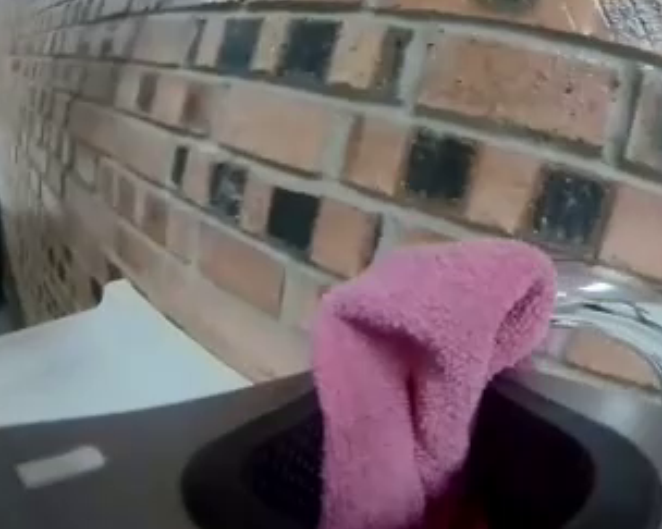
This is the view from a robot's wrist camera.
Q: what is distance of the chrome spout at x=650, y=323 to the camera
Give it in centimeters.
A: The distance from the camera to the chrome spout at x=650, y=323 is 7 cm.
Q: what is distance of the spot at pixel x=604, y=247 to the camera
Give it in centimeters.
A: The distance from the camera to the spot at pixel x=604, y=247 is 13 cm.
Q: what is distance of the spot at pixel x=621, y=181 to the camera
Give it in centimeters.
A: The distance from the camera to the spot at pixel x=621, y=181 is 12 cm.
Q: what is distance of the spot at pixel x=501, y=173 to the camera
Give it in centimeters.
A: The distance from the camera to the spot at pixel x=501, y=173 is 15 cm.
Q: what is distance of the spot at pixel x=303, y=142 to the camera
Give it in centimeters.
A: The distance from the camera to the spot at pixel x=303, y=142 is 22 cm.
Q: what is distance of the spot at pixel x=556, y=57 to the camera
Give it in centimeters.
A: The distance from the camera to the spot at pixel x=556, y=57 is 12 cm.
